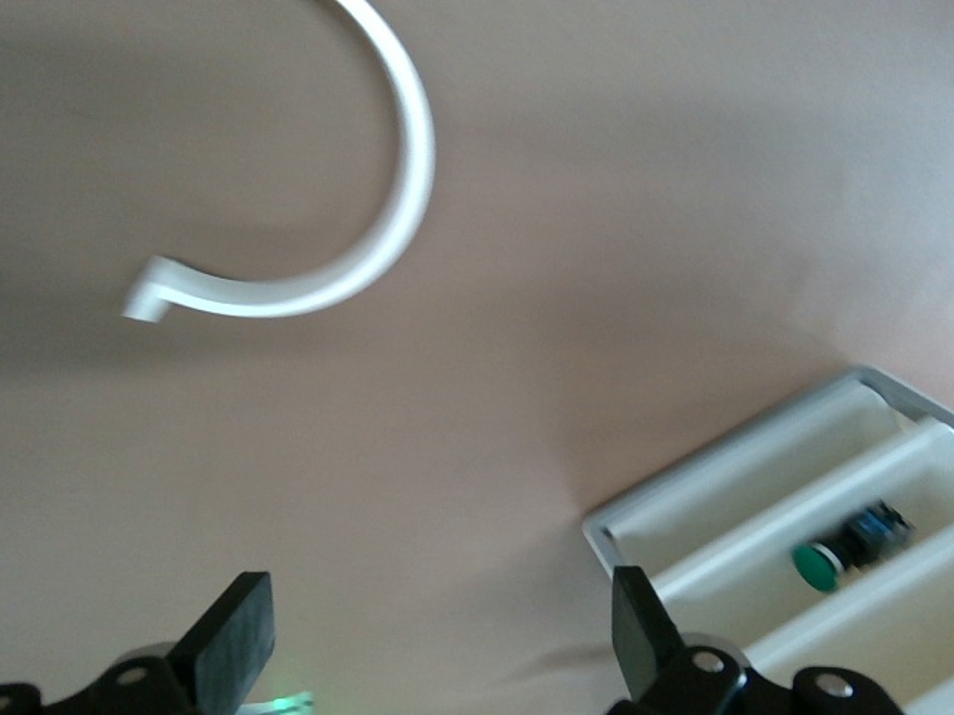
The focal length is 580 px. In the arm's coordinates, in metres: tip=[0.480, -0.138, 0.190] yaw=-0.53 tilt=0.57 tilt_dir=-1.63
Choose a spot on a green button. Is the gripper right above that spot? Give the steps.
Green button: at (822, 563)
Going straight down, the gripper lands at: (359, 289)
Offset right in the picture ≈ 0.302 m
Offset up in the picture ≈ -0.229 m
Picture right, in the arm's axes = (cos(yaw), sin(yaw)) = (cos(-0.53), sin(-0.53)) = (0.863, -0.506)
Picture up, in the arm's axes = (-sin(yaw), cos(yaw)) = (0.506, 0.863)
Move = offset right · picture right + offset up · picture up = 0.302 · (0.863, -0.506) + (-0.229) · (0.506, 0.863) = (0.145, -0.350) m
Target = tip + move = (0.480, -0.138) + (0.145, -0.350) = (0.625, -0.488) m
Distance to move = √(0.145² + (-0.350)²) = 0.379 m
Lined up (within 0.02 m)? 0.379 ≥ 0.02, so no
